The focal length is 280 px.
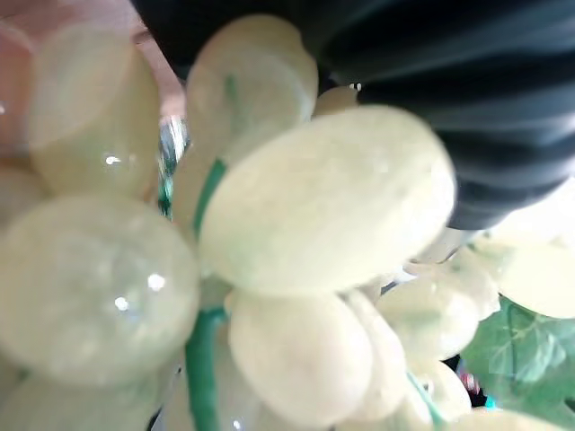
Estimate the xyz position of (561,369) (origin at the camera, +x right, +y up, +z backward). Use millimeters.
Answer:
(101, -51, -104)

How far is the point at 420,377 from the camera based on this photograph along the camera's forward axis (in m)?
0.081

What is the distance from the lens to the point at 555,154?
4.2 cm

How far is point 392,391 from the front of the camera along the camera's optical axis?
0.068 meters

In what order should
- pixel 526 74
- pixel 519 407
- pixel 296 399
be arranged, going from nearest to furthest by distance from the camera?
1. pixel 526 74
2. pixel 296 399
3. pixel 519 407

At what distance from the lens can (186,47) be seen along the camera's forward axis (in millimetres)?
62

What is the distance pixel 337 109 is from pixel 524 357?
0.108 metres

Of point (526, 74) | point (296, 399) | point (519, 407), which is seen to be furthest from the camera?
point (519, 407)

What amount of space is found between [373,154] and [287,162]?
1.6 centimetres

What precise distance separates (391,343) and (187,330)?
0.154ft

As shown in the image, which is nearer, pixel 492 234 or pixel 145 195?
pixel 145 195

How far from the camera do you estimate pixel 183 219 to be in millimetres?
59

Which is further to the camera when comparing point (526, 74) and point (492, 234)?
point (492, 234)

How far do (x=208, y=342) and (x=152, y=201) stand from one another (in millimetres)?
34

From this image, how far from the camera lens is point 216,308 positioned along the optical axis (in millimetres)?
58

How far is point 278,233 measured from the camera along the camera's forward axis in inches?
2.12

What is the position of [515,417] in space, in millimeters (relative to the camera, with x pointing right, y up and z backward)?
(60, -50, -75)

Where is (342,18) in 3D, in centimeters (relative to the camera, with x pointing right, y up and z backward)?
(0.7, 2.9, -3.8)

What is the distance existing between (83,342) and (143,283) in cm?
1.8

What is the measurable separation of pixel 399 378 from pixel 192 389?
48mm

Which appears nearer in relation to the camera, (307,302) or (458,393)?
(307,302)

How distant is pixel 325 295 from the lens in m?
0.057

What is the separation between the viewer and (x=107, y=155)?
0.057m
